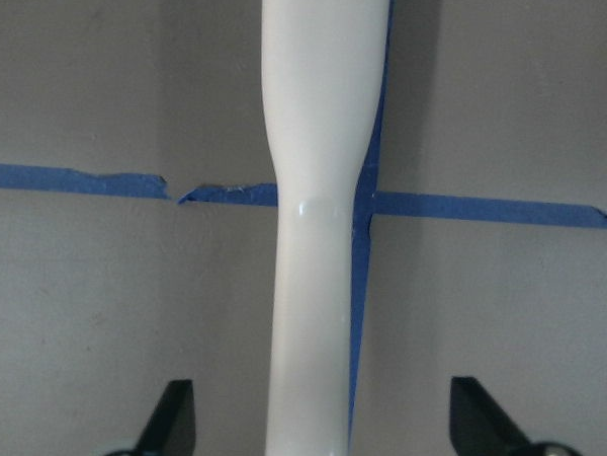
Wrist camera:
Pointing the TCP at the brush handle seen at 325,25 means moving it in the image up.
